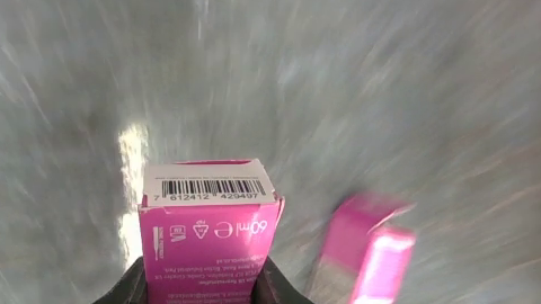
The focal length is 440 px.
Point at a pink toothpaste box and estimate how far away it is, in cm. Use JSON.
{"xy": [357, 276], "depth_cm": 26.1}
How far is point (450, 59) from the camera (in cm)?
30.8
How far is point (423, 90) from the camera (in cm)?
30.3
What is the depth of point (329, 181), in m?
0.284
